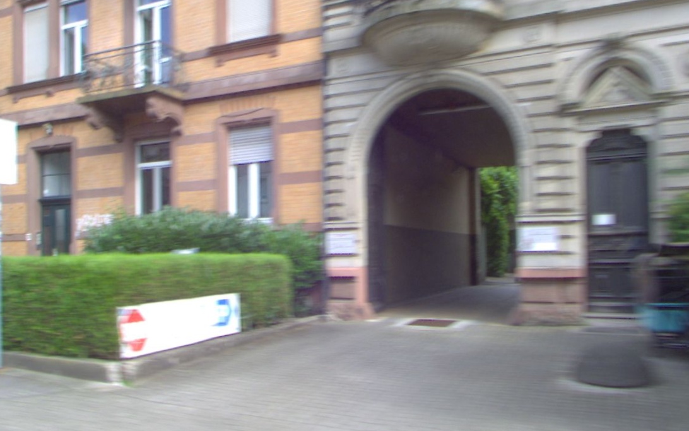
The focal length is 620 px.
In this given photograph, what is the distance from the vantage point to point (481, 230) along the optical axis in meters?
25.3

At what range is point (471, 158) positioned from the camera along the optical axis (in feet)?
68.2

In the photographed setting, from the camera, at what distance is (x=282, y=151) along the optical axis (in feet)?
40.5

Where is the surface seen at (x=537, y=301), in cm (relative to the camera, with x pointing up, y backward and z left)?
(-135, -1026, -308)

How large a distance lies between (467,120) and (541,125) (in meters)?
4.29

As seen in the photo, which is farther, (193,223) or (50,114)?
(50,114)

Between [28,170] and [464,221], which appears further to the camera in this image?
[464,221]

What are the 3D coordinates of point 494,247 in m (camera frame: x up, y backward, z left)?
(-1.46, -29.44, -6.92)

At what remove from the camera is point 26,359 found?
23.4 feet

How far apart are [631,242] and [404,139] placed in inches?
266

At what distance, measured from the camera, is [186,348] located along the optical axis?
25.1 feet

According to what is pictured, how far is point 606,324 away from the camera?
9.94 metres

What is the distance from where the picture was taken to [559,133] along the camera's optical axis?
10459mm

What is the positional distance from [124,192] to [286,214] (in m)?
4.19

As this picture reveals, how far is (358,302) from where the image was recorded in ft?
37.6

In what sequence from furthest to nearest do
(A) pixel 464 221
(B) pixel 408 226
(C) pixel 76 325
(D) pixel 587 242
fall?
(A) pixel 464 221 > (B) pixel 408 226 > (D) pixel 587 242 > (C) pixel 76 325

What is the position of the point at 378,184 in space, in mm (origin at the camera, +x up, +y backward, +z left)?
(607, -12791, -676)

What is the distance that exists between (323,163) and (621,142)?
5.07m

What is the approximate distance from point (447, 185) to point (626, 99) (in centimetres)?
1000

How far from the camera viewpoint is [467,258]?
2270 centimetres

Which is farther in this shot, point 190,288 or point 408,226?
point 408,226

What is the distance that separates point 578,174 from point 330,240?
4.36m

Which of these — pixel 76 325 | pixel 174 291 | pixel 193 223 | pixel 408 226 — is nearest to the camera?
pixel 76 325
